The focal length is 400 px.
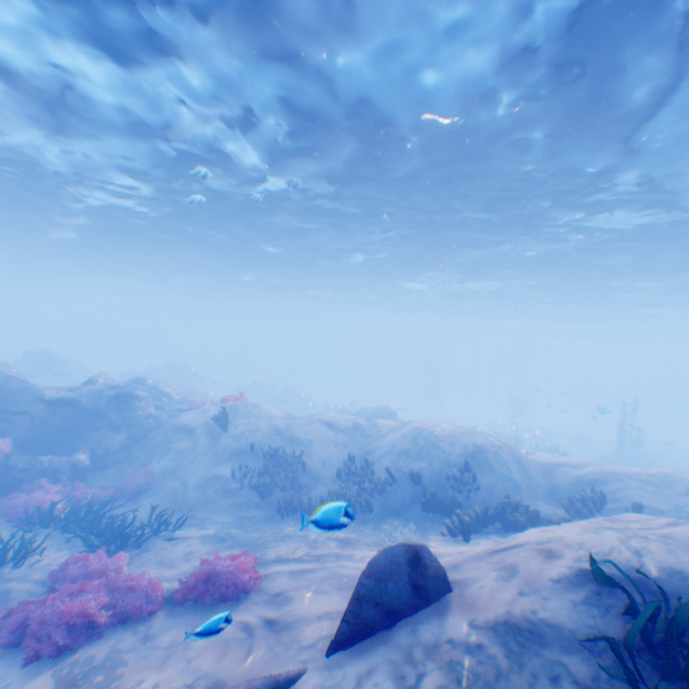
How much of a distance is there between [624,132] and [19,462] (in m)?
21.2

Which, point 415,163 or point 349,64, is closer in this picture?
point 349,64

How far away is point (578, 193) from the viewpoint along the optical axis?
54.1ft

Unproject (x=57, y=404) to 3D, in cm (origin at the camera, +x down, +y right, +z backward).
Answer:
(225, -1063, -1452)

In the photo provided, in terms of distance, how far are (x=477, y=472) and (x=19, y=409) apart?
16.0 metres

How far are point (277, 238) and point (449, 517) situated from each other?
1947 cm

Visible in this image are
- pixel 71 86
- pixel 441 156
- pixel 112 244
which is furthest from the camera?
pixel 112 244

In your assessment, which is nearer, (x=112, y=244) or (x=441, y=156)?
(x=441, y=156)

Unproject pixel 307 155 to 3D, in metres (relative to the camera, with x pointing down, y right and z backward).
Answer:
(-6.86, -1.37, -14.80)

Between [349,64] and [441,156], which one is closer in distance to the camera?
[349,64]

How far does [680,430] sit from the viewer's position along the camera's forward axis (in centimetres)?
4949

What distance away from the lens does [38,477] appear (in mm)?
12589

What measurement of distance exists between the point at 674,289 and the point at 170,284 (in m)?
46.9

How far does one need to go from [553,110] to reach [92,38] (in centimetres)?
1216

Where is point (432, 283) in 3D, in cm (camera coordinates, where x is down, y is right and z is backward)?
(-517, 763, -3484)

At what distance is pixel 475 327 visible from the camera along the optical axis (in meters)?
65.0

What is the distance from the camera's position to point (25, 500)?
1126 cm

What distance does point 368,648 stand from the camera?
468cm

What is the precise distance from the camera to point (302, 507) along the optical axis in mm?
12196

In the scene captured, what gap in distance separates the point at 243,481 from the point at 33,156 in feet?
51.1

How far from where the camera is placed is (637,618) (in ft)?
12.7

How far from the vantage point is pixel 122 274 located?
4053 cm

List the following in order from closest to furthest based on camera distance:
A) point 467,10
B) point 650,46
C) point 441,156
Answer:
point 467,10, point 650,46, point 441,156
